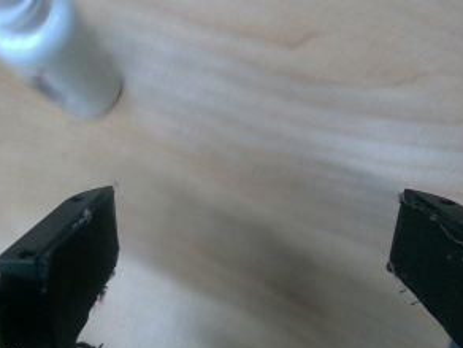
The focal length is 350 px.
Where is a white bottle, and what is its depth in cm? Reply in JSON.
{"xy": [37, 37], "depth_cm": 10.6}
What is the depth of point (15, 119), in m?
0.158
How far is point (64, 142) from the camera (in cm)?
15.5
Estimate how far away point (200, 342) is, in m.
0.139
